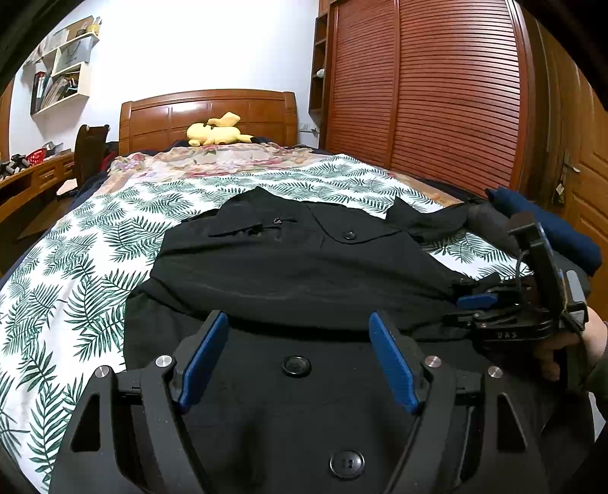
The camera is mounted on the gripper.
Estimate the distance between the camera and the yellow plush toy at <217, 131>. Answer in cm.
Answer:
135.2
Which is at less depth: the wardrobe at <437, 87> or the wooden headboard at <209, 114>?
Answer:
wardrobe
Measure how much further back the large black buttoned coat at <304, 262> is relative to the spot at pixel <233, 315>. Answer in cm.
Answer:
11.0
How far from the camera would you say the spot at pixel <311, 145> is, in cm?
Answer:
196.3
Say whether the spot at pixel <475, 305> sits closer to the lens than the spot at pixel <138, 206> does. (yes/no)
Answer:
yes
What distance is the spot at pixel <328, 250> from the camera at, in cm?
Answer:
35.7
Where along the depth axis is the spot at pixel <282, 125>, counting from the camera, in cm?
Answer:
169.1
